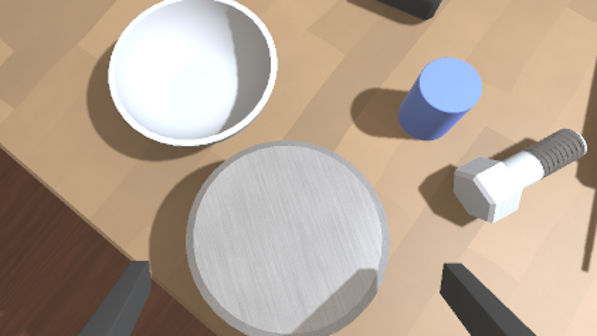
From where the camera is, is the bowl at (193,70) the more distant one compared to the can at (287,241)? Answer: yes
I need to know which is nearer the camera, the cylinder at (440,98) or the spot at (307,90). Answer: cylinder at (440,98)
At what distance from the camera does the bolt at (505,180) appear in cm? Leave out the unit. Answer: 19.5
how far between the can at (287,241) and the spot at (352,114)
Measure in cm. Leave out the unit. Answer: 8.7
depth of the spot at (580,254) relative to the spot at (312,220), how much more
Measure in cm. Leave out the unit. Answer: 3.7
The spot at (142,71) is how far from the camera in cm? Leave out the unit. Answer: 21.8
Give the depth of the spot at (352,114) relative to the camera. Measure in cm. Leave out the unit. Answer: 22.9
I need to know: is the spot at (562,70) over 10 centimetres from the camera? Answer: yes
